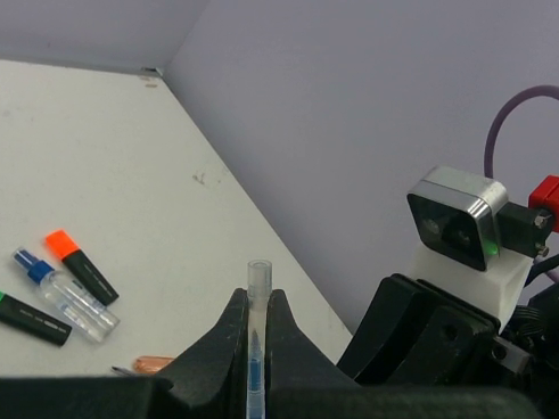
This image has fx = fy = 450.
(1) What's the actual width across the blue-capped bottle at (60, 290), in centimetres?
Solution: 3.3 cm
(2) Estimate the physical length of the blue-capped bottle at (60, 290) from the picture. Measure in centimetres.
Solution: 12.9 cm
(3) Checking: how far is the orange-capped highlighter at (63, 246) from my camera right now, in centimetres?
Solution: 51.0 cm
